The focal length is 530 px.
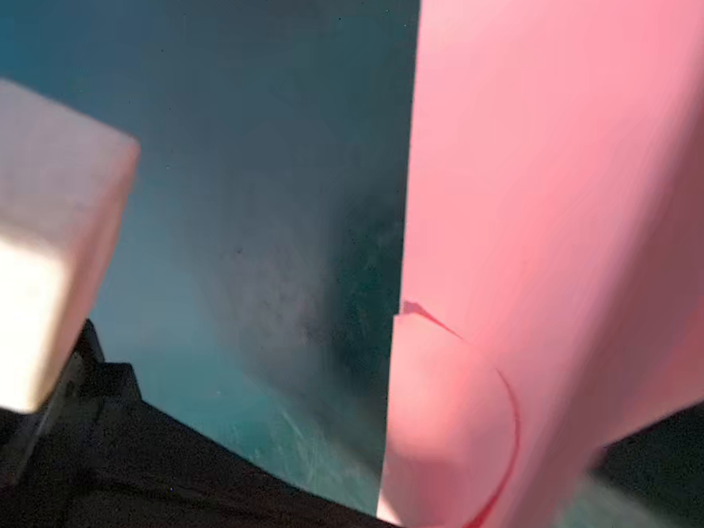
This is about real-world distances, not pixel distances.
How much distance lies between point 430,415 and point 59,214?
7.7 cm

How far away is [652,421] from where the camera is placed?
0.259 ft

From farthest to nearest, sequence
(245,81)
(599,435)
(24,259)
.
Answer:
(245,81) → (599,435) → (24,259)

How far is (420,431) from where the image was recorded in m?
0.113

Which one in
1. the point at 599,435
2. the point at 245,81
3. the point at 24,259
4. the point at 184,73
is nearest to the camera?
the point at 24,259

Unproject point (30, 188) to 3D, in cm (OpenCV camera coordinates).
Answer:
(-3.8, -0.8, 6.3)

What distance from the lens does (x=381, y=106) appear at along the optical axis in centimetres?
10.0

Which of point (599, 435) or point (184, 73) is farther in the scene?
point (184, 73)

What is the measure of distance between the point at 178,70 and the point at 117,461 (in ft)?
0.335

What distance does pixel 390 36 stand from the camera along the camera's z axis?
0.092 m

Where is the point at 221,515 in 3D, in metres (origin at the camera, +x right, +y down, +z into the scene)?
(-0.027, 0.049, 0.107)

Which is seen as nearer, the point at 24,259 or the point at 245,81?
the point at 24,259

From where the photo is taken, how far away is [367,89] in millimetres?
102

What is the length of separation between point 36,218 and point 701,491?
9.6 centimetres

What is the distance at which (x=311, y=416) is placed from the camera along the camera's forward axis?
16.5 cm

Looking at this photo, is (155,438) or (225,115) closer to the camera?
(155,438)

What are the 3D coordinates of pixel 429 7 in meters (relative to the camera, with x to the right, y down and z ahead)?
(0.011, -0.033, 0.078)

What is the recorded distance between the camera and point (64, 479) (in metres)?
0.100

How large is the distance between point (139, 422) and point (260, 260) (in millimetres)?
58

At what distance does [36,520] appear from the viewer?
0.095 meters

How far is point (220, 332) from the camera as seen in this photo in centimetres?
19.9

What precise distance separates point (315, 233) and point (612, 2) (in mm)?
86
